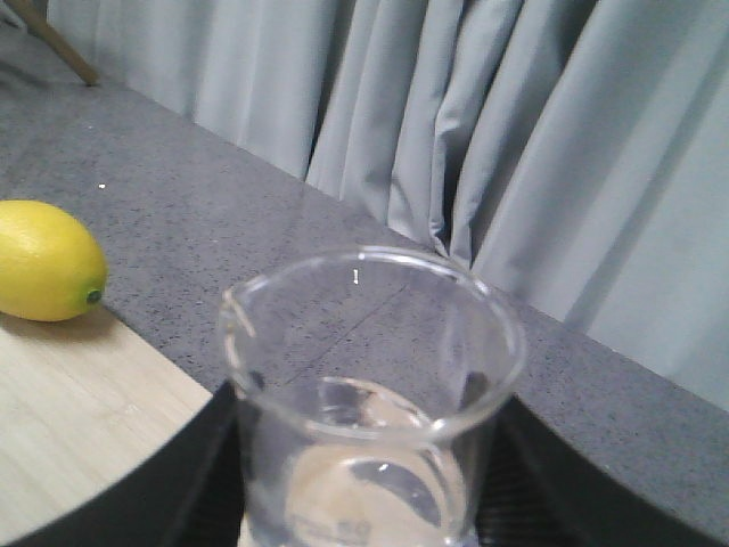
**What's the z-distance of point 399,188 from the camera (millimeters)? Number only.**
622

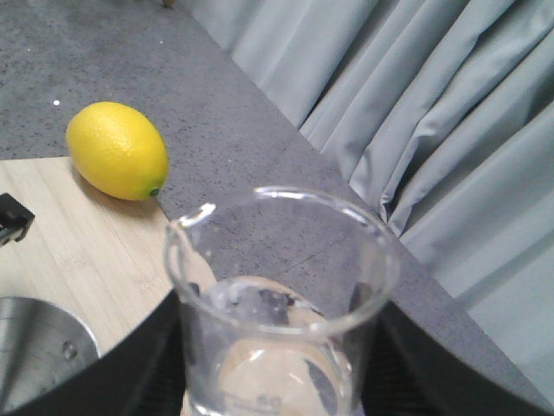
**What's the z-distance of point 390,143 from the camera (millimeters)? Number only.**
576

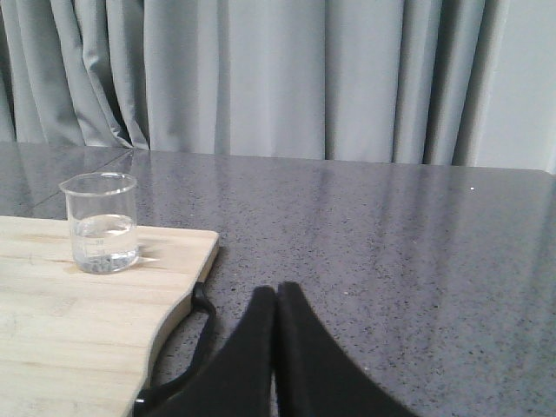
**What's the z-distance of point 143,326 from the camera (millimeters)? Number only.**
245

